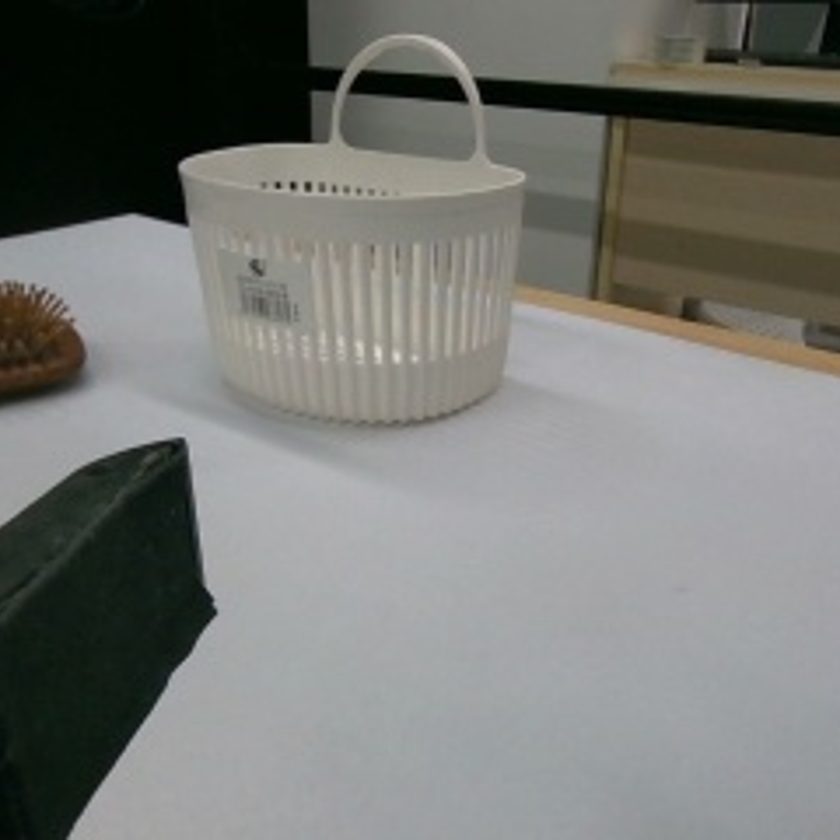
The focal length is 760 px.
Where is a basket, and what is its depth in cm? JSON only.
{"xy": [348, 278], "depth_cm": 30.2}
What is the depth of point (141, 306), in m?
0.468
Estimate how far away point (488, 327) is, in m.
0.340
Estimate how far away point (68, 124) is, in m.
1.408
